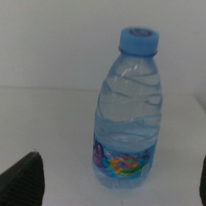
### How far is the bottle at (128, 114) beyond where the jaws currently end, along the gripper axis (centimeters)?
About 11 centimeters, forward only.

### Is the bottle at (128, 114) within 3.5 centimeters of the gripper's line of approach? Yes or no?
Yes.

